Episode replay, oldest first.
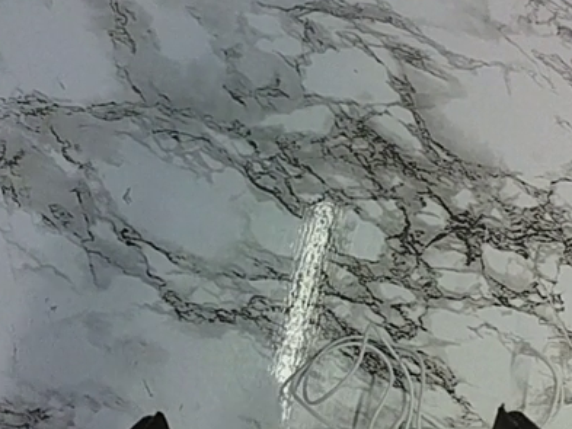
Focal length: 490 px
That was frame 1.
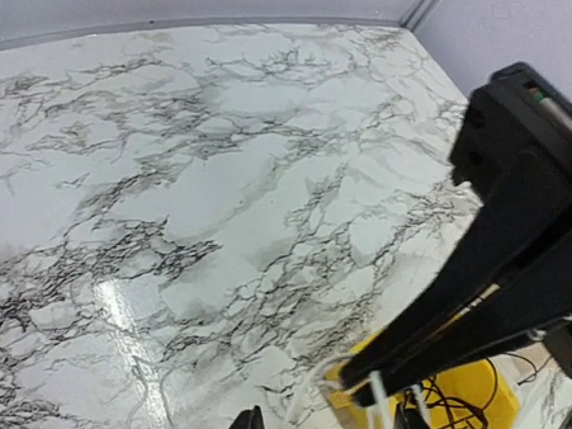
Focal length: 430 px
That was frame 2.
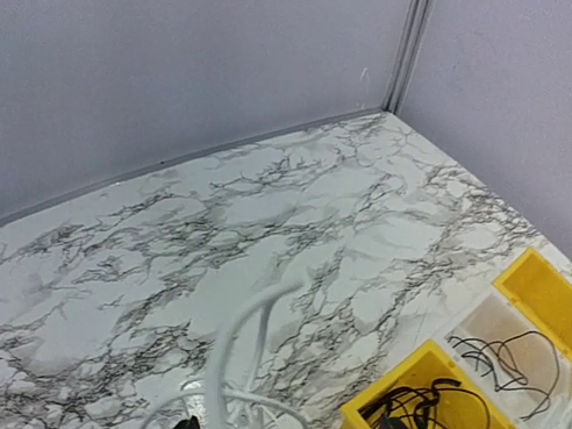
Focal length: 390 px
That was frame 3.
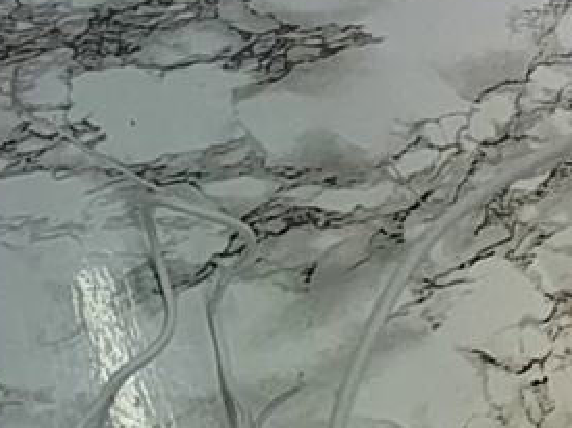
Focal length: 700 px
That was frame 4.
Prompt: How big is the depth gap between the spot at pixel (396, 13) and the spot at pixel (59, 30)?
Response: ~4.9 cm

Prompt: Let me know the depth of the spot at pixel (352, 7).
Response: ~28.6 cm

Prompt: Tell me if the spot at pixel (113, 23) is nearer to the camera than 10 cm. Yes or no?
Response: no

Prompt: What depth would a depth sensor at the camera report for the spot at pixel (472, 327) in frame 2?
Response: ~9.9 cm

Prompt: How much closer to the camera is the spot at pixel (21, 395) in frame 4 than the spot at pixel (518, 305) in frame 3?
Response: 21.3 cm

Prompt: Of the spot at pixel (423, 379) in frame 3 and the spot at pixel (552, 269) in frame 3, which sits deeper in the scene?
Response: the spot at pixel (552, 269) in frame 3

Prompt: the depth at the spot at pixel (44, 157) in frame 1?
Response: ~23.1 cm

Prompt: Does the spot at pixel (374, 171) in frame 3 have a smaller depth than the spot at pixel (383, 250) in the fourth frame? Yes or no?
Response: no

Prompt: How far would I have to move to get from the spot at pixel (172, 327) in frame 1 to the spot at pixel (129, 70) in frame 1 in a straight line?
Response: ~13.9 cm

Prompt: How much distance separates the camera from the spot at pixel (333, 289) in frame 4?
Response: ~21.6 cm

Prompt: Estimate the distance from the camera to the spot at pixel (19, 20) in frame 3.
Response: ~36.9 cm

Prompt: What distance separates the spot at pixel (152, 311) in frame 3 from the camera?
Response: ~42.6 cm

